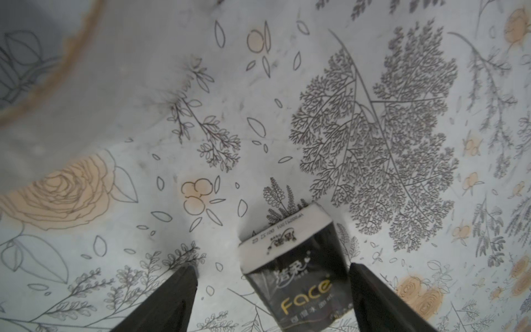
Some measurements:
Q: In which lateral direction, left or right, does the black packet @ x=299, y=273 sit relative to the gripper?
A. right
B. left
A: A
